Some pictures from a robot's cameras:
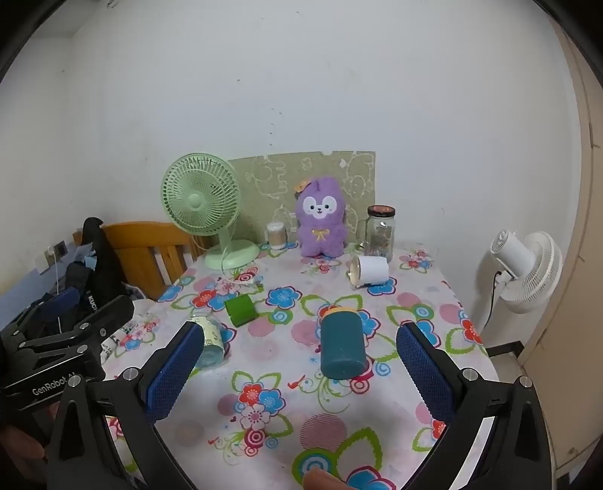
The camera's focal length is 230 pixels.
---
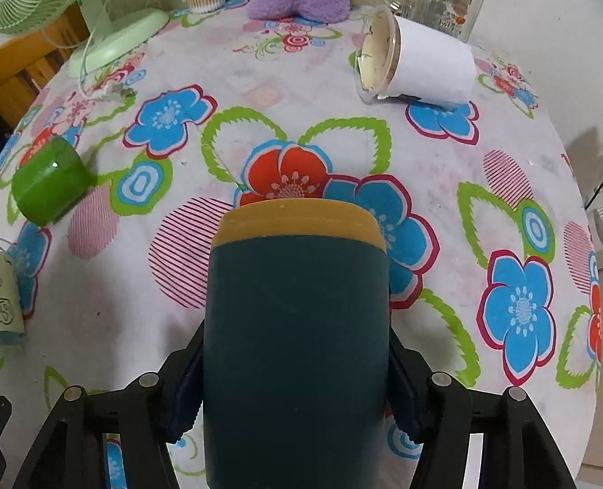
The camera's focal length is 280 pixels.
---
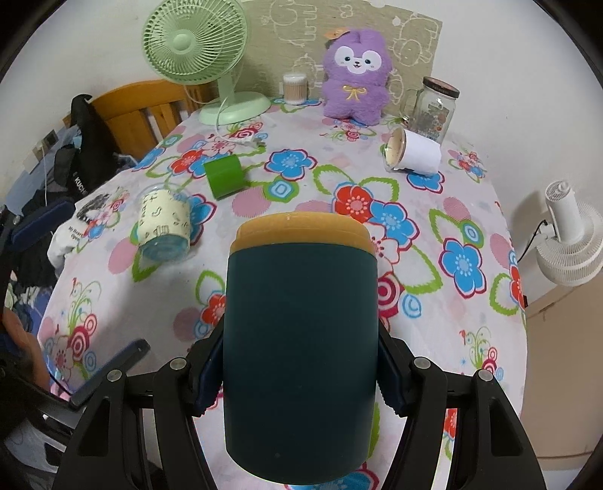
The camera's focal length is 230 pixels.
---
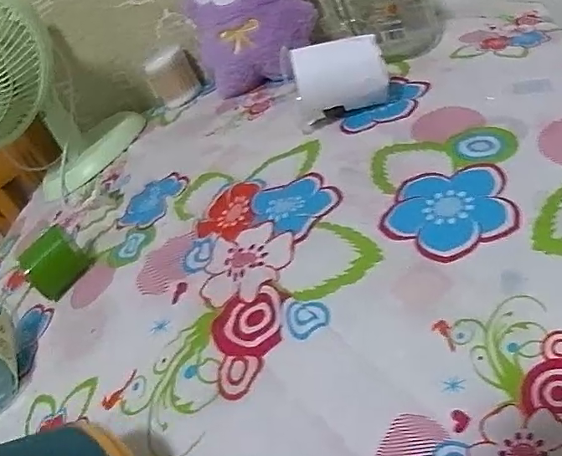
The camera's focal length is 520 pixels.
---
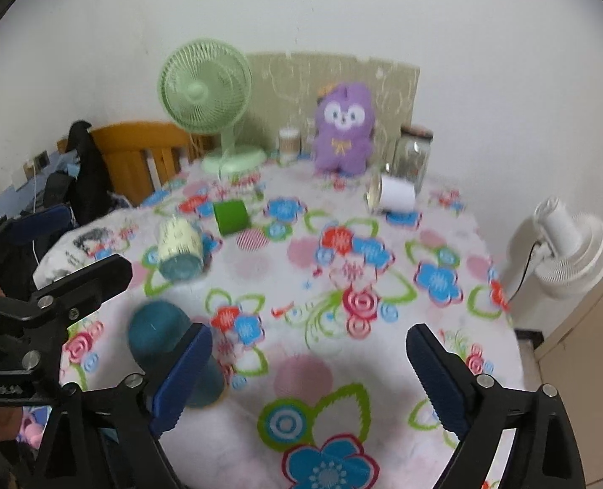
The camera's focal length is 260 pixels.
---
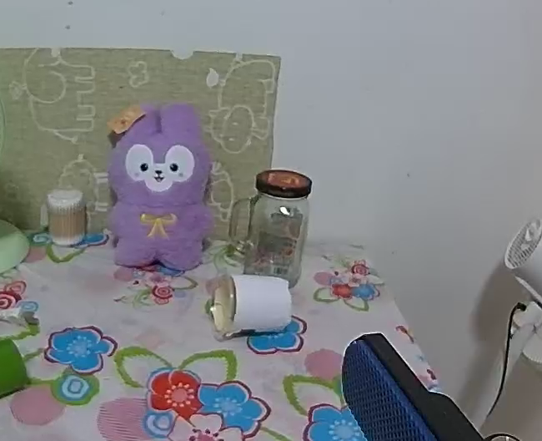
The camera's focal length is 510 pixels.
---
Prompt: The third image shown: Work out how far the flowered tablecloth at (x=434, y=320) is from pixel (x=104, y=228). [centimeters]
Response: 47.7

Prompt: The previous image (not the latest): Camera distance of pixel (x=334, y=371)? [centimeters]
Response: 23.9

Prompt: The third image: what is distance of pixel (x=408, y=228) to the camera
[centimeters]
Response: 26.7

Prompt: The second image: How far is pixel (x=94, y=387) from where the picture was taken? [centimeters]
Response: 11.1

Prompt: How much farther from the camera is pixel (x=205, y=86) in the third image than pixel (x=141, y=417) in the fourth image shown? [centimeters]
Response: 19.6

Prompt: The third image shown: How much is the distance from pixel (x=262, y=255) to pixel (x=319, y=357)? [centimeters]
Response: 3.9

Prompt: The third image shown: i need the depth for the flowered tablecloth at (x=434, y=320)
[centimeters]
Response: 20.7

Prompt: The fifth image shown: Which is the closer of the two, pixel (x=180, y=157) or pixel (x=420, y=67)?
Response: pixel (x=420, y=67)

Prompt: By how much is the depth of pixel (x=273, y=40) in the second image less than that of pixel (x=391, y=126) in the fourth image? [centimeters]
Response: 16.2

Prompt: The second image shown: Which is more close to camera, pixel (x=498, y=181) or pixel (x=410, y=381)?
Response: pixel (x=410, y=381)

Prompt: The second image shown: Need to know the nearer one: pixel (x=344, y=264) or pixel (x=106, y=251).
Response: pixel (x=344, y=264)

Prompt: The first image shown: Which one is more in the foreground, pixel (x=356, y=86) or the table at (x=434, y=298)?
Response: table at (x=434, y=298)

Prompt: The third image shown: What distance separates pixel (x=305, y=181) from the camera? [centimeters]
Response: 30.9

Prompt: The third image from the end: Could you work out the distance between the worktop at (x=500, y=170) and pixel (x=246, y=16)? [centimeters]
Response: 35.7

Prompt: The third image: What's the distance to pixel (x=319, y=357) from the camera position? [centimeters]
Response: 6.8

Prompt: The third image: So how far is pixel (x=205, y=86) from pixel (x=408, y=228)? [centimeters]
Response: 61.2

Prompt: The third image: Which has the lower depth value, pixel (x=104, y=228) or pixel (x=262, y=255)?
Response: pixel (x=262, y=255)

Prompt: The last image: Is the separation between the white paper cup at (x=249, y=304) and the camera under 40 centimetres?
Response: no

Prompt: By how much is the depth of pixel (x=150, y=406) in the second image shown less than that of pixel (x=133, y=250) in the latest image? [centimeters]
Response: 60.8

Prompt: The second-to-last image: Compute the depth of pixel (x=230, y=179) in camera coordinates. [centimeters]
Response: 56.0

